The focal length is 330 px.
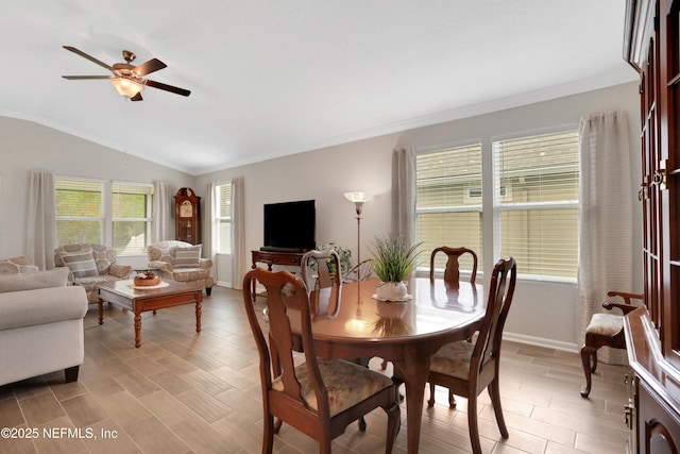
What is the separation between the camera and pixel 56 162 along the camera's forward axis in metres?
5.68

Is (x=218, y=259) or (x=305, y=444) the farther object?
(x=218, y=259)

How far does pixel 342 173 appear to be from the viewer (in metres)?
4.85

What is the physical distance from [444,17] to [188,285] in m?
3.69

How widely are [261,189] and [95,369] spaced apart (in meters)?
3.81

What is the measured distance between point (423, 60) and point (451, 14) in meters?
0.55

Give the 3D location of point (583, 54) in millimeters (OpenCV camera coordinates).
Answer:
(1968, -1389, 2682)

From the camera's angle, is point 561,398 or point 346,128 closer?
point 561,398

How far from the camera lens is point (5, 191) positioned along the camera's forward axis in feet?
17.0

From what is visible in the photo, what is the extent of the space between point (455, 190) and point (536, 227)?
93 centimetres

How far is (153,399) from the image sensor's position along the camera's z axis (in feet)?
7.69

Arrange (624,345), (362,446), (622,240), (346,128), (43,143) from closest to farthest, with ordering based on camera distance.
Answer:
1. (362,446)
2. (624,345)
3. (622,240)
4. (346,128)
5. (43,143)

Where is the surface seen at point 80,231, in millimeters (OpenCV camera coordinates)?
(-4676, 76, 5980)

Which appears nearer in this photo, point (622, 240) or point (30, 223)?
point (622, 240)

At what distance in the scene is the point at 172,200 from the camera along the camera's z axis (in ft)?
23.4

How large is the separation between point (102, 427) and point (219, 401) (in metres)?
0.67

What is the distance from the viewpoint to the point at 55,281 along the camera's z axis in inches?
101

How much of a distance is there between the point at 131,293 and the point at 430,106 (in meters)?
3.85

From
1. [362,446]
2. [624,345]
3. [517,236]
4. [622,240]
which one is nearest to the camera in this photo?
[362,446]

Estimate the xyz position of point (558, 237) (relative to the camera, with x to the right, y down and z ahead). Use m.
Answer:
(2.16, 0.11, 3.29)

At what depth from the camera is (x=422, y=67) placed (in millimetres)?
3025

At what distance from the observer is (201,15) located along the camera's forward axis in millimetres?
2652

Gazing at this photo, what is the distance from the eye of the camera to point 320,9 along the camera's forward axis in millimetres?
2453
